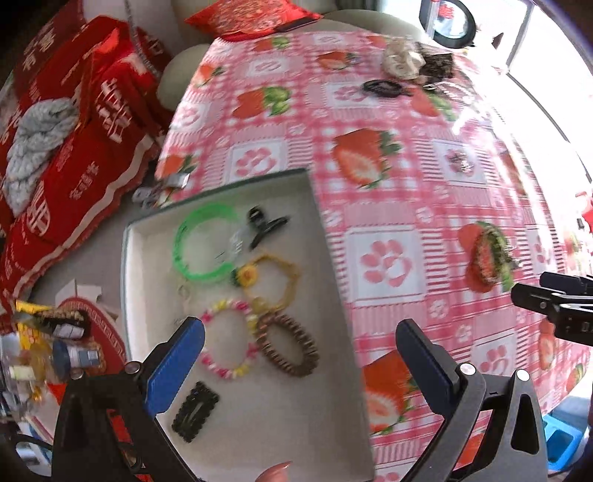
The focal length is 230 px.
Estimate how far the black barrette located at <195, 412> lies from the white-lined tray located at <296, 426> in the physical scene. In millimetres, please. 99 millimetres
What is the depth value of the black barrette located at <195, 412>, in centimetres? 16.6 centimetres from the camera.
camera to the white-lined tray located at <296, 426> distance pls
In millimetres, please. 161 millimetres, roughly.
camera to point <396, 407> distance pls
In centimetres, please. Point <396, 407> sits about 16.2 centimetres away.
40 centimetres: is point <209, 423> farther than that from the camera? No.
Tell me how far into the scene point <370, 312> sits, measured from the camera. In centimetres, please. Point <370, 312> sits about 18.9 centimetres away.
